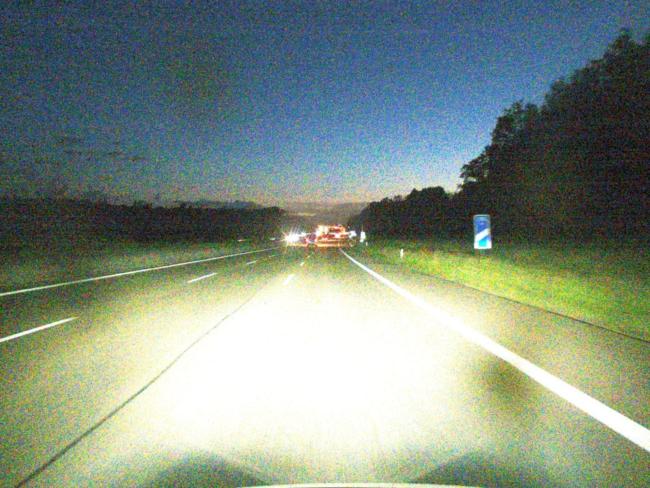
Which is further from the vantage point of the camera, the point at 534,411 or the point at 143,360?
the point at 143,360

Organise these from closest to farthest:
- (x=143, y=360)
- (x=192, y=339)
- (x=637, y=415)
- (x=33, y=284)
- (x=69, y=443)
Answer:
(x=69, y=443)
(x=637, y=415)
(x=143, y=360)
(x=192, y=339)
(x=33, y=284)

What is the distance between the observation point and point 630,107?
55.3 metres

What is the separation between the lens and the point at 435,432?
535cm

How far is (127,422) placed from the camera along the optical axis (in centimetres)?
551

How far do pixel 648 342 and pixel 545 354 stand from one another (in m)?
2.36

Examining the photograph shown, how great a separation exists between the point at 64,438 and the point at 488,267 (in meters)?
20.5

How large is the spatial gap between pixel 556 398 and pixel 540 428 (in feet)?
3.97

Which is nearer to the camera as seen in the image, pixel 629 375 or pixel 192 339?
pixel 629 375

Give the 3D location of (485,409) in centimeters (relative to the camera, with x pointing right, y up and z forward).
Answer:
(149, -147, 608)

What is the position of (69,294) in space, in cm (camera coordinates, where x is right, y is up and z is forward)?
(-698, -131, 1806)

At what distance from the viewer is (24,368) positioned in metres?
7.84

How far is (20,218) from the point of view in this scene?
7179 cm

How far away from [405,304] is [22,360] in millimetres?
9963

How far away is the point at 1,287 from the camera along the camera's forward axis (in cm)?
1950

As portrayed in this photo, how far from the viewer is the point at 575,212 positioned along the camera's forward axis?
112 feet

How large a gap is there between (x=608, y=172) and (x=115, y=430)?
114 feet

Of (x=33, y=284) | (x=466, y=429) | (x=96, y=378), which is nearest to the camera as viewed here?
(x=466, y=429)

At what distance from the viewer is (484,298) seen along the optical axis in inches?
727

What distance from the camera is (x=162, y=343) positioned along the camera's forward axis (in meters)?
9.75

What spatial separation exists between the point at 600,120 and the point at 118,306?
53733 millimetres

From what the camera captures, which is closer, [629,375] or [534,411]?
[534,411]

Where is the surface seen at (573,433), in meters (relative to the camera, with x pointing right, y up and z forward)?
(2.05, -1.49, 5.40)
